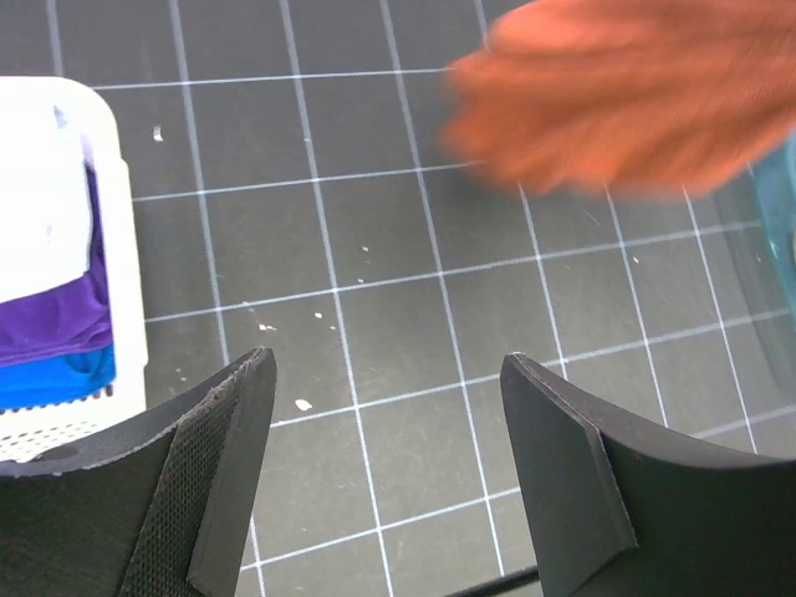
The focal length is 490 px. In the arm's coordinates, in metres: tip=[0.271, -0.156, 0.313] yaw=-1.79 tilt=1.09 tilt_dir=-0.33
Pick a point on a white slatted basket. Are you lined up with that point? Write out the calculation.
White slatted basket: at (34, 429)
Going straight down, the gripper lands at: (317, 387)
Offset right in the image ≈ -0.211 m
Offset up in the image ≈ -0.035 m
Image right, in the arm's axes = (cos(yaw), sin(yaw)) = (cos(-1.79), sin(-1.79)) = (-0.217, -0.976)
Image up, in the arm's axes = (-sin(yaw), cos(yaw)) = (0.976, -0.217)
Move = offset right × image right + offset up × image up = -0.211 × (-0.217, -0.976) + (-0.035) × (0.976, -0.217) = (0.012, 0.214) m
New position = tip + move = (0.271, -0.156) + (0.012, 0.214) = (0.283, 0.058) m
Length of the move = √(0.012² + 0.214²) = 0.214 m
Lined up (within 0.02 m)? 0.214 ≥ 0.02, so no
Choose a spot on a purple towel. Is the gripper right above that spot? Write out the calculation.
Purple towel: at (65, 320)
Going straight down, the gripper lands at: (317, 387)
Offset right in the image ≈ -0.187 m
Offset up in the image ≈ 0.044 m
Image right, in the arm's axes = (cos(yaw), sin(yaw)) = (cos(-1.79), sin(-1.79)) = (-0.217, -0.976)
Image up, in the arm's axes = (-sin(yaw), cos(yaw)) = (0.976, -0.217)
Move = offset right × image right + offset up × image up = -0.187 × (-0.217, -0.976) + 0.044 × (0.976, -0.217) = (0.084, 0.173) m
New position = tip + move = (0.271, -0.156) + (0.084, 0.173) = (0.355, 0.017) m
Length of the move = √(0.084² + 0.173²) = 0.192 m
Lined up (within 0.02 m)? 0.192 ≥ 0.02, so no
